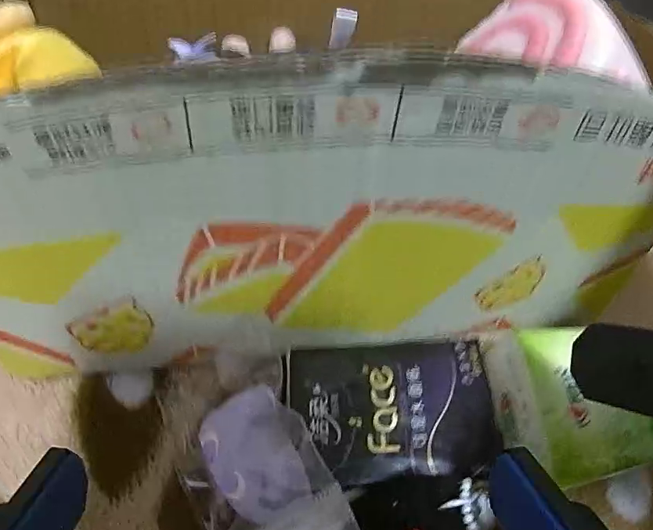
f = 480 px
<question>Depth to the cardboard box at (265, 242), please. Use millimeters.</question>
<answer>around 116 mm</answer>
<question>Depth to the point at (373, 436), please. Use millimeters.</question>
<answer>around 132 mm</answer>
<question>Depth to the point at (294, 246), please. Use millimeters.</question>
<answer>around 119 mm</answer>
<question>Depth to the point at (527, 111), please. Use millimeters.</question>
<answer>around 95 mm</answer>
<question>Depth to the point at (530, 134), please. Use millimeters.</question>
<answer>around 100 mm</answer>
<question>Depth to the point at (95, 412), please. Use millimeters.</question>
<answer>around 145 mm</answer>
